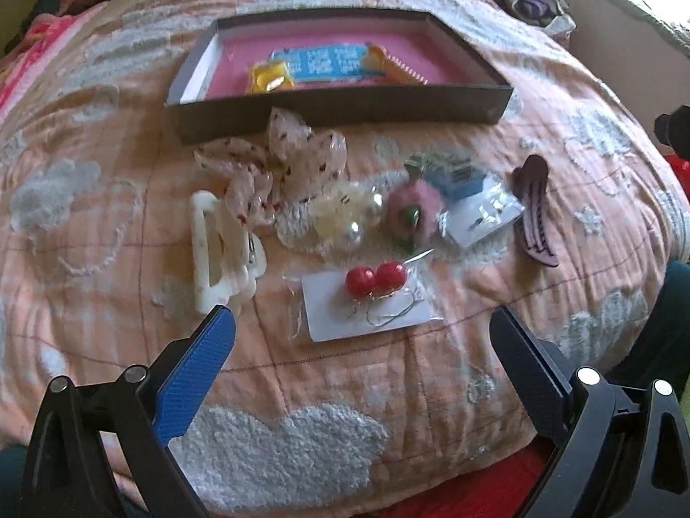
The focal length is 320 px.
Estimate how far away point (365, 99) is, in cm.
23.0
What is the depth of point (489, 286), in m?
0.188
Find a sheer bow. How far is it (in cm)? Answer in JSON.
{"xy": [279, 164], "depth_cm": 19.2}
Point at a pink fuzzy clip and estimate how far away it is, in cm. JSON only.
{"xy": [410, 205], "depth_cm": 18.4}
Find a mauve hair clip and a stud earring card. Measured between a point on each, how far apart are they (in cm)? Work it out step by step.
Mauve hair clip: pixel (535, 215), depth ≈ 21.6 cm
Stud earring card: pixel (484, 215), depth ≈ 20.6 cm
Difference in the image plane ≈ 5.0 cm
Depth difference = 21.6 - 20.6 = 1.0 cm
Straight-line distance = √(difference in the image plane² + depth difference²) = √(5.0² + 1.0²) = 5.1 cm
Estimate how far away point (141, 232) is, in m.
0.178
